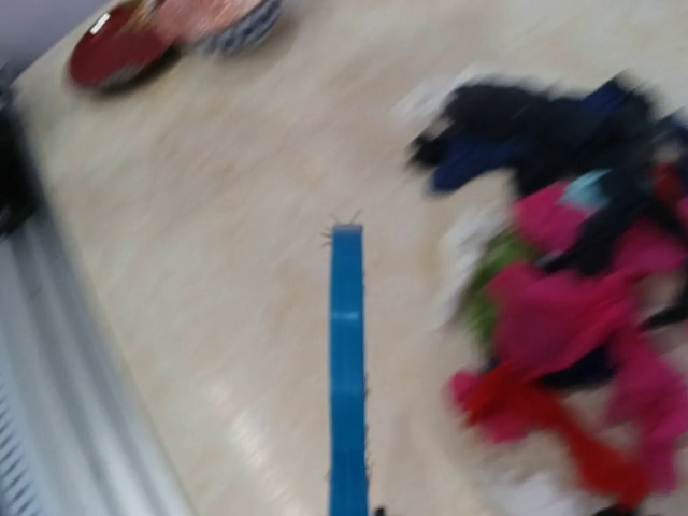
- Between the spot at column 500, row 119 and the spot at column 203, row 196, which is at greater depth?
= spot at column 203, row 196
- in the picture how much farther away the spot at column 68, row 196 is than the spot at column 474, row 395
Use mm.
= 203
- Who is nearer to the camera, the spot at column 515, row 460 or the spot at column 304, row 331?
= spot at column 515, row 460
- Give me the depth of the spot at column 500, row 453. Use mm.
= 251
- dist the spot at column 500, row 453 to the spot at column 500, row 119 in mm?
= 193
- Please estimate how far the spot at column 474, row 395 lies from the spot at column 203, row 196. Use mm.
= 245
